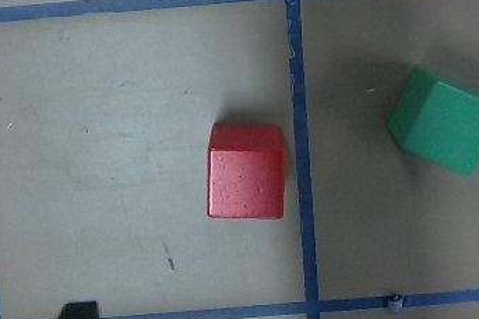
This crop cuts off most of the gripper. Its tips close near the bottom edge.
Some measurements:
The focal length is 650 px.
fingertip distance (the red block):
247 mm.
